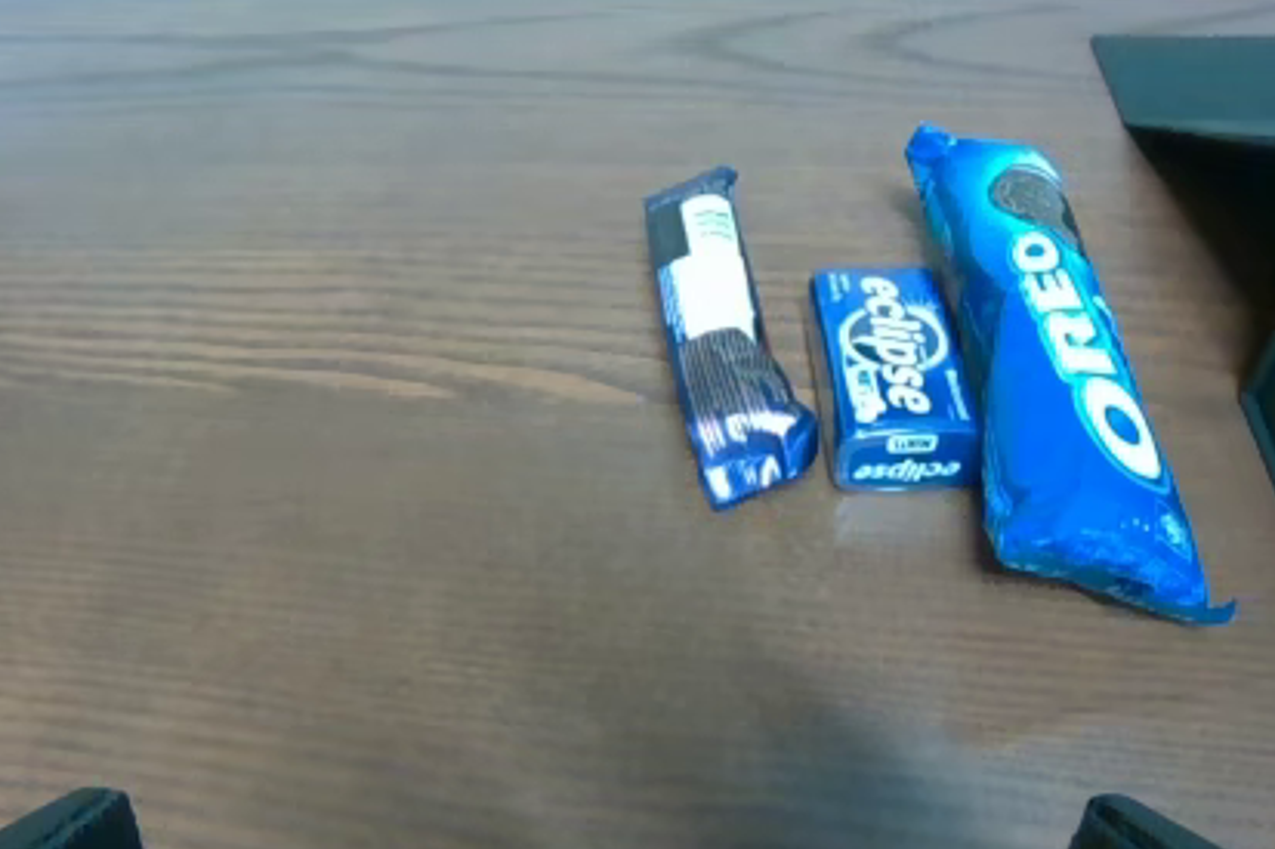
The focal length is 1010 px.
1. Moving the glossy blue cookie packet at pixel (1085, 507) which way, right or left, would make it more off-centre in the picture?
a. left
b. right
b. right
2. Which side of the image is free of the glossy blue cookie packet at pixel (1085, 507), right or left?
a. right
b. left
b. left
